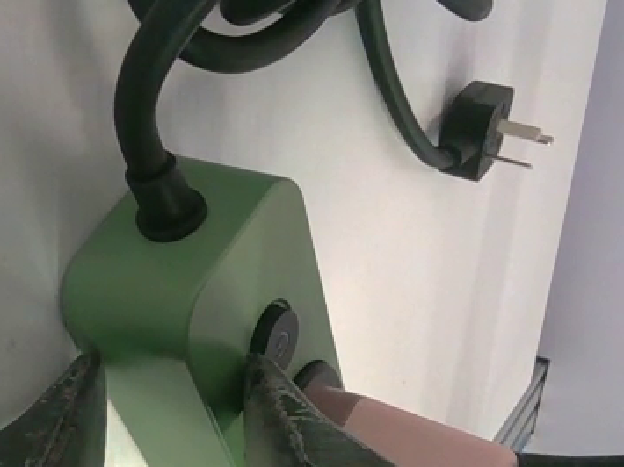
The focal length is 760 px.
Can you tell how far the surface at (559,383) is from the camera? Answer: ~0.780m.
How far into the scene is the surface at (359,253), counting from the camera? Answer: ~0.273m.
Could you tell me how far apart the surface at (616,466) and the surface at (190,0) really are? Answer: ~0.119m.
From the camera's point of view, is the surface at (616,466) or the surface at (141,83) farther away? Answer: The surface at (616,466).
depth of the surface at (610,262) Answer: ~0.735m.
